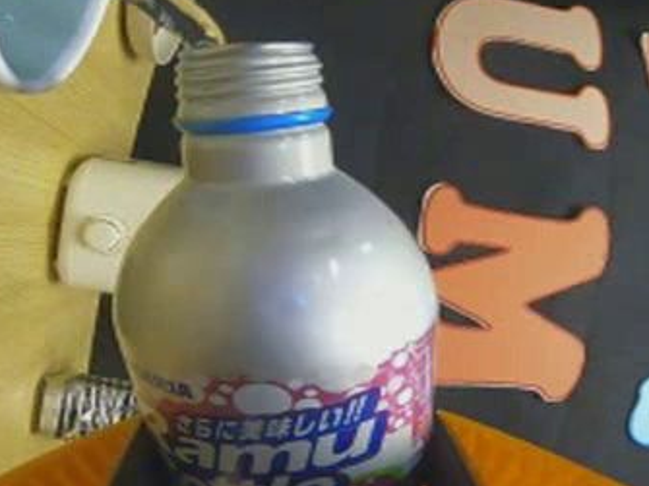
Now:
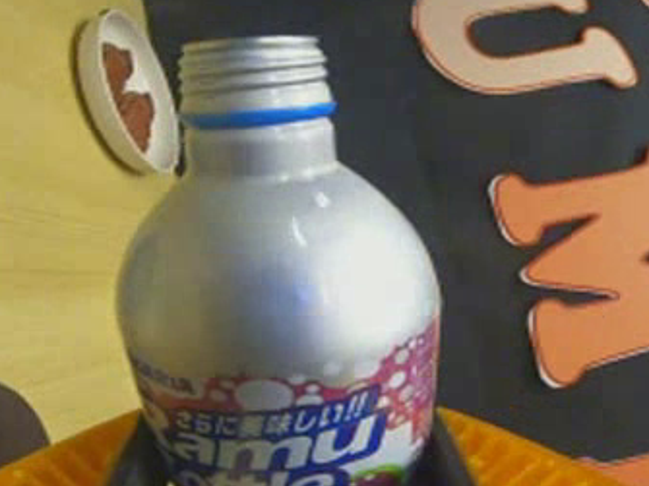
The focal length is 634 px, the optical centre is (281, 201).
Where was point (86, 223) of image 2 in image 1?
[73, 84]
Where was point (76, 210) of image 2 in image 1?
[72, 69]
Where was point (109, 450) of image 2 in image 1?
on the gripper
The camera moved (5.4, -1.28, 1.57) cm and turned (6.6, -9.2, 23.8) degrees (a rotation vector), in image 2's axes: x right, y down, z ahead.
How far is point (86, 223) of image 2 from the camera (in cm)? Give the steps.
Same point in image 1: (73, 84)
Lens distortion: too large to triangulate
Estimated depth ≈ 52.7 cm
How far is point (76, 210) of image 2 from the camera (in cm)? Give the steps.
Same point in image 1: (72, 69)
Lens distortion: too large to triangulate
Estimated depth ≈ 51.2 cm
